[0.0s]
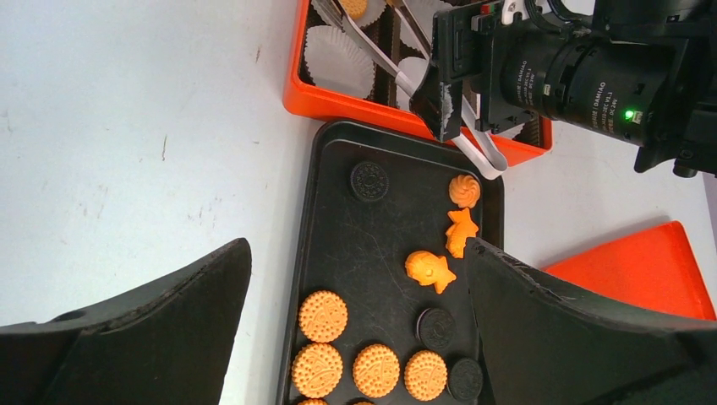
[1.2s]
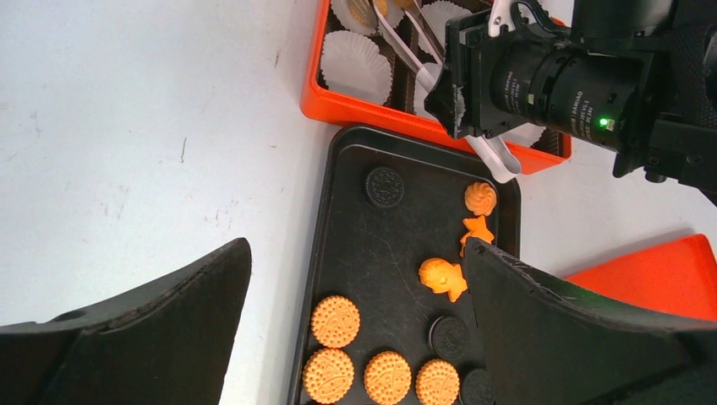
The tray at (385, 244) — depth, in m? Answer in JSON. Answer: {"result_m": 0.39}
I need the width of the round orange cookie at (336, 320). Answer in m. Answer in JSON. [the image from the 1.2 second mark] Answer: {"result_m": 0.05}
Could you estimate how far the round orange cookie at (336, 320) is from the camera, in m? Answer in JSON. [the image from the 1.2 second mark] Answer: {"result_m": 0.35}
